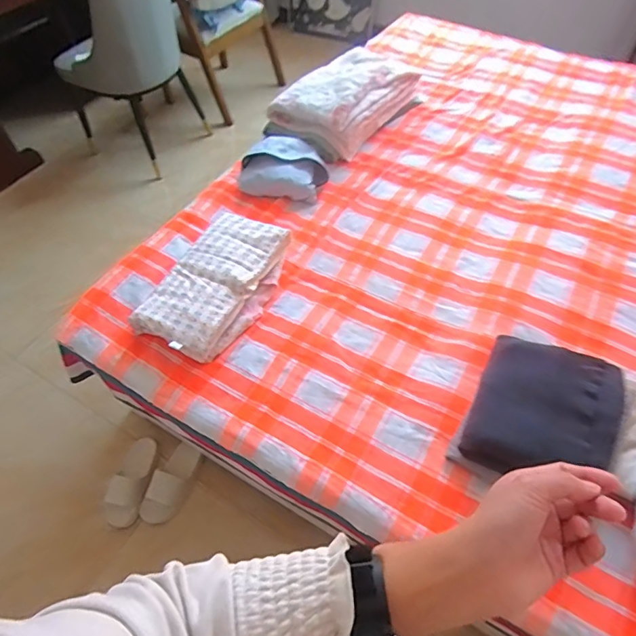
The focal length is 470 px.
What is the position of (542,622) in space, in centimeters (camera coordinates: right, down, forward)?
(36.5, 49.7, 75.9)

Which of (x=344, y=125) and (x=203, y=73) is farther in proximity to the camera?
(x=203, y=73)

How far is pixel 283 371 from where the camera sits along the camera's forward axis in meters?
1.056

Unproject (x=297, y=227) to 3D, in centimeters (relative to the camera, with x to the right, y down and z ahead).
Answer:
(-5.9, -25.8, 132.5)

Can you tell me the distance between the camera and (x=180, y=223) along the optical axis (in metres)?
1.337

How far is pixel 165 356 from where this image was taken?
43.69 inches

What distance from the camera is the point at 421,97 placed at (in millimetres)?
1676

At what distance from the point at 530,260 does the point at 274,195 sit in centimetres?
73.4

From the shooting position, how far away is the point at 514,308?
1081 mm

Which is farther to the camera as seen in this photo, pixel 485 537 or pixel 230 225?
pixel 230 225

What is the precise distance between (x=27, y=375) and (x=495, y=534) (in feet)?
5.781

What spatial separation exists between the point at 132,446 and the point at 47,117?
188.4 centimetres

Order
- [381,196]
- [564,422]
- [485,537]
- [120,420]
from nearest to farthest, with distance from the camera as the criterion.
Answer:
[485,537], [564,422], [381,196], [120,420]

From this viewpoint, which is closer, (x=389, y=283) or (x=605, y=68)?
(x=389, y=283)

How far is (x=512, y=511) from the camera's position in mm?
298

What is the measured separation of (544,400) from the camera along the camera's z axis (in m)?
0.843

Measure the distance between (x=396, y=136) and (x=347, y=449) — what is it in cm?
108.0

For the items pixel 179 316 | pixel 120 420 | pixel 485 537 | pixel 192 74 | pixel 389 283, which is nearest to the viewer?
pixel 485 537

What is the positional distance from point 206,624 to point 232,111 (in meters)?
2.688

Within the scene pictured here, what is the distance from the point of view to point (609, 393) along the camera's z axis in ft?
2.738

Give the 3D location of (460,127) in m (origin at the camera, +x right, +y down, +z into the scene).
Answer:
(0.475, -0.638, 1.556)

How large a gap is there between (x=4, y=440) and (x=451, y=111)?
192.1 cm

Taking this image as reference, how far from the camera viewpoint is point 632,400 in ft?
2.929
